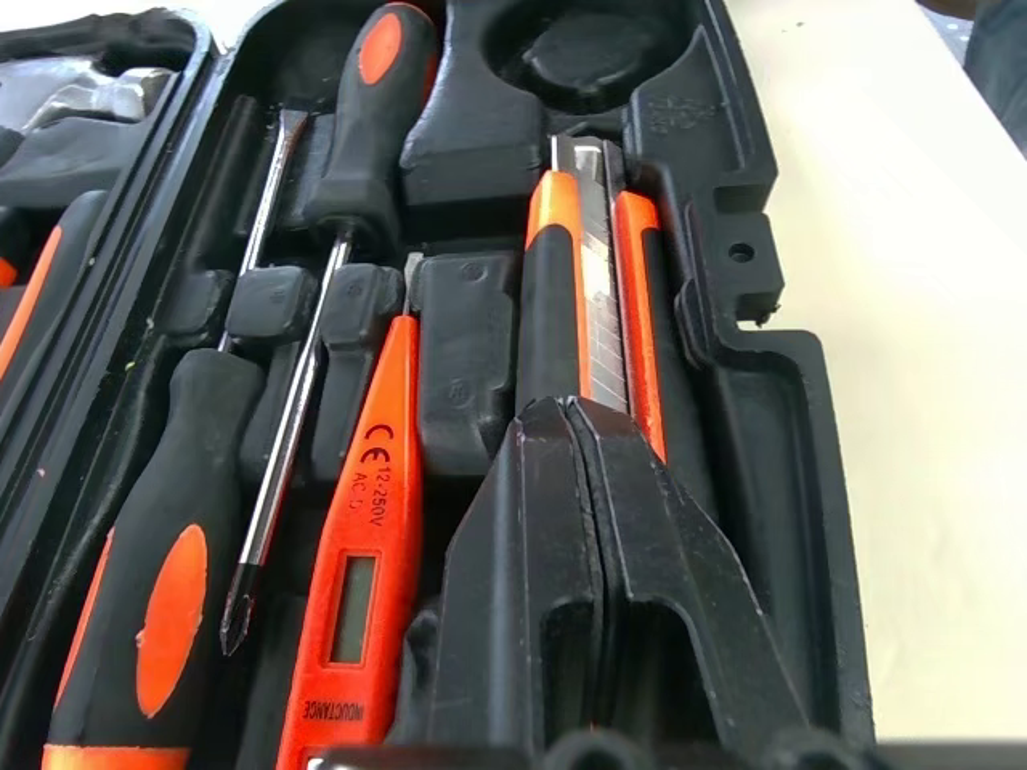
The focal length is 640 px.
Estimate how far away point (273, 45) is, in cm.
18.7
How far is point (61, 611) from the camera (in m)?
0.118
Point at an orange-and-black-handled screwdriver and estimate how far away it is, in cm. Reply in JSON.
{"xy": [369, 552], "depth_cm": 11.1}
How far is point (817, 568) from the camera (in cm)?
9.5
